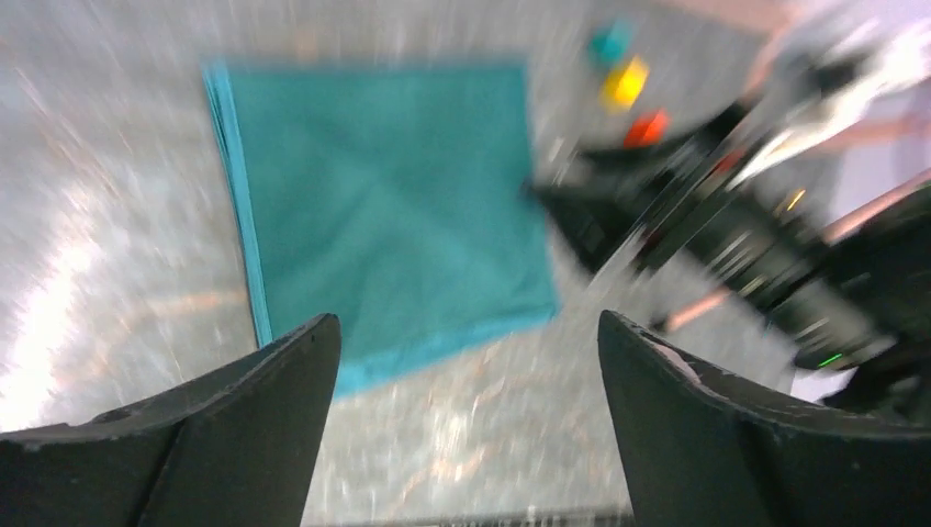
| the yellow cube offset from gripper (L/R) (centimetres) | right: 15.7 |
| the soft teal-green cloth napkin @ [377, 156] distance along gripper axis (centimetres) | 21.1 |
| the soft teal-green cloth napkin lateral offset from the jaws (centimetres) | left: 6.9 |
| the yellow cube forward offset from the jaw tips along the gripper's axis (centimetres) | 36.2 |
